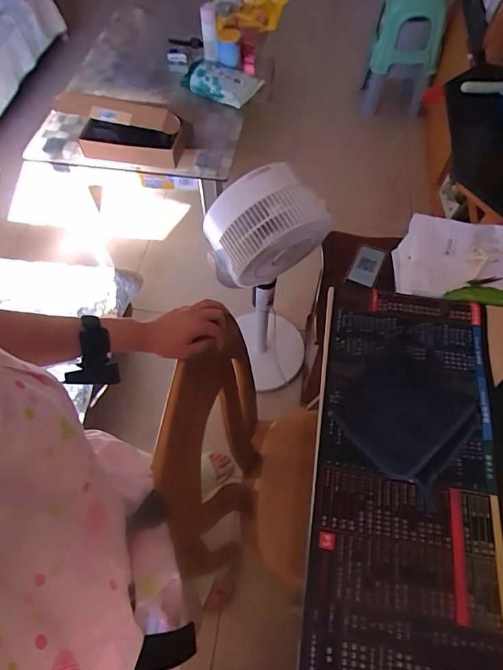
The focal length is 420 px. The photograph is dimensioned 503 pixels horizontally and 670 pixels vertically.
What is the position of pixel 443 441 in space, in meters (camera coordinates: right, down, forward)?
(0.318, 0.176, 0.687)

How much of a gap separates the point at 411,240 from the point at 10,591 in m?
0.95

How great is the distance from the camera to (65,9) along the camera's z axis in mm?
2123

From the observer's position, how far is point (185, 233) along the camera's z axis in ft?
5.38

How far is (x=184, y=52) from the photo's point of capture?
5.308 ft

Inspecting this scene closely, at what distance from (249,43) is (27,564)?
181.4cm

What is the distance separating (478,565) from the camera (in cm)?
60.8

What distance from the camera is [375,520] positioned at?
2.092 feet

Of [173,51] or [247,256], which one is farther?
[173,51]

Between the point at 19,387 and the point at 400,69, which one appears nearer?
the point at 19,387

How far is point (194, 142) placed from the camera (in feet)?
4.73

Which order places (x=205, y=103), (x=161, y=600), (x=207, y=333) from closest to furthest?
(x=161, y=600) < (x=207, y=333) < (x=205, y=103)

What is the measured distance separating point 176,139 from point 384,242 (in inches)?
28.68

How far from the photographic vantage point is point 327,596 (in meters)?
0.59

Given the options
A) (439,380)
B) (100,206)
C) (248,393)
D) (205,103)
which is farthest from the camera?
(100,206)

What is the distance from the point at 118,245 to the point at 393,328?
54.47 inches

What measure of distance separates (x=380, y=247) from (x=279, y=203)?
1.340 feet

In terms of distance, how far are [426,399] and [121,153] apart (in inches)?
48.55

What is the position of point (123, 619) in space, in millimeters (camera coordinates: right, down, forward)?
(-90, 200, 293)

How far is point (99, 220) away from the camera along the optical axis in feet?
5.78

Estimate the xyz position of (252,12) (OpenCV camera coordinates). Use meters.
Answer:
(0.004, -1.258, 1.623)

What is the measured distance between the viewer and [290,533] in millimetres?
901
